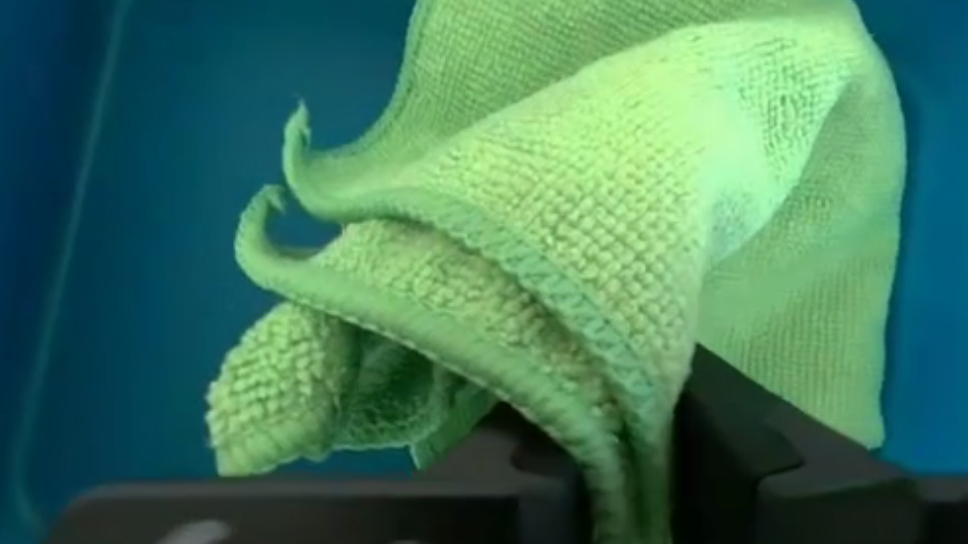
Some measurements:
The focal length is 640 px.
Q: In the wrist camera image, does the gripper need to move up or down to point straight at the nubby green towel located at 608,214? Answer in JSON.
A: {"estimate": "up"}
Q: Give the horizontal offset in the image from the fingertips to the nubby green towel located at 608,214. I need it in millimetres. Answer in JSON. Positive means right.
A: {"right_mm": -3}
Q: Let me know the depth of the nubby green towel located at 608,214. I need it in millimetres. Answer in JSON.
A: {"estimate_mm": 83}
